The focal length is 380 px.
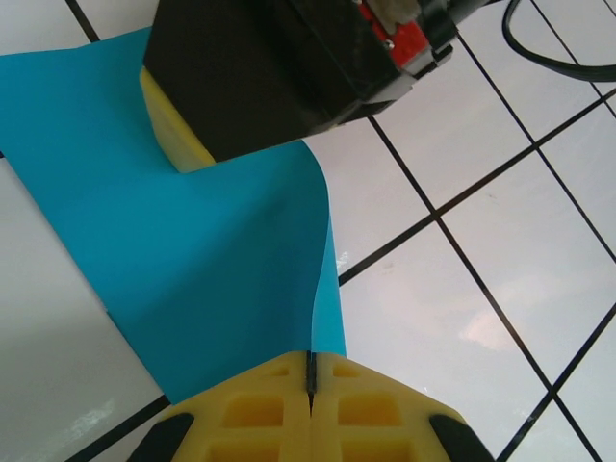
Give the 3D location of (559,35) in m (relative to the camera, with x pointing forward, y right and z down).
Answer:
(0.284, 0.191, -0.149)

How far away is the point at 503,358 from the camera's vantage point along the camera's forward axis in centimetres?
17.5

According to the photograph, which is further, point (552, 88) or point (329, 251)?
point (552, 88)

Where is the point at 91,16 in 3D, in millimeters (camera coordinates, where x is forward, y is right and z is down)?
(155, -88, -89)

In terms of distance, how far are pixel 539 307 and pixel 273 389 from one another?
173mm

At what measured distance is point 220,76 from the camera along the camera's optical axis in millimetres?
102

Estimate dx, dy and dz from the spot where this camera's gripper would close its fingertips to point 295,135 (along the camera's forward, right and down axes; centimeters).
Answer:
(0.7, -0.4, -6.0)

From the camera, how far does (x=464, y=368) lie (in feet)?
0.545

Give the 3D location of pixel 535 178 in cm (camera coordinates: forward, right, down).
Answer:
(22.3, 13.5, -3.2)

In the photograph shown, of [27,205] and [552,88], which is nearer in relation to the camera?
[27,205]

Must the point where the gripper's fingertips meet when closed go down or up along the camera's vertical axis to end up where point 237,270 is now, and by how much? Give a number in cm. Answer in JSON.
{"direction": "up", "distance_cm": 2.0}

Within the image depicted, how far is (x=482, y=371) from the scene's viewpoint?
0.554ft

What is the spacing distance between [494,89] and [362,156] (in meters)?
0.117

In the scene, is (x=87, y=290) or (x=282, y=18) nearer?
(x=282, y=18)

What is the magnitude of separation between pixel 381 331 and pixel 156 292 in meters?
0.090

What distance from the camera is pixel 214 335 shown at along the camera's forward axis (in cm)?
13.4

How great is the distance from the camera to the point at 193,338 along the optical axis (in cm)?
13.1

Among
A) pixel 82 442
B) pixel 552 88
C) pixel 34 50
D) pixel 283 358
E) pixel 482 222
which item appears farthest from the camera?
pixel 552 88

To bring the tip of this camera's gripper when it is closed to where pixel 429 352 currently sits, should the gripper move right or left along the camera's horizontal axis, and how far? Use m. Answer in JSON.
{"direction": "right", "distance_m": 0.052}

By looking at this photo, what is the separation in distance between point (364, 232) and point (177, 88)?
0.097 metres

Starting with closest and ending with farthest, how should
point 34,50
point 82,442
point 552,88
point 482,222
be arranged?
point 82,442
point 34,50
point 482,222
point 552,88

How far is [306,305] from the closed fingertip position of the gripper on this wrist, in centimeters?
5.3

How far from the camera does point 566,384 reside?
0.183 metres

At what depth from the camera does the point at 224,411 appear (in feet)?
0.220

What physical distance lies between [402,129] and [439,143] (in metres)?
0.023

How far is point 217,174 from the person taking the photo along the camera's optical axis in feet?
0.496

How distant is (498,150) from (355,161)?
0.316ft
